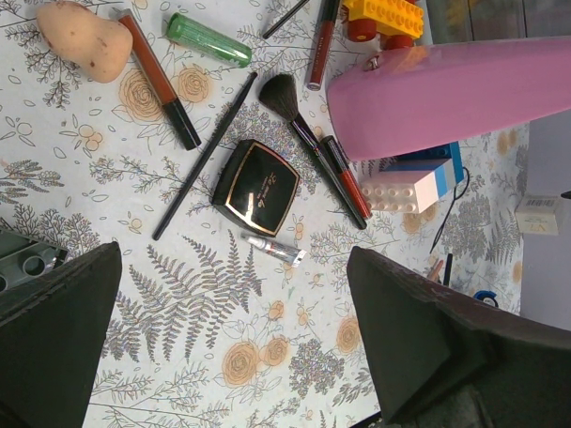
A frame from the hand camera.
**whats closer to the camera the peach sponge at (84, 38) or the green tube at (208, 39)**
the peach sponge

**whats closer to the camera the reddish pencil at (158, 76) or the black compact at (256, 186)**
the reddish pencil

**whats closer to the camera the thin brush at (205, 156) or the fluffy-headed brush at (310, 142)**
the thin brush

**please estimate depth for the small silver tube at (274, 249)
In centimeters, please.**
about 35.5 centimeters

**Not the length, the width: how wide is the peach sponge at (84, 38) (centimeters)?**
about 3.1 centimeters

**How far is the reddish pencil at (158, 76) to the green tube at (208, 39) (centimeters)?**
about 5.0 centimeters

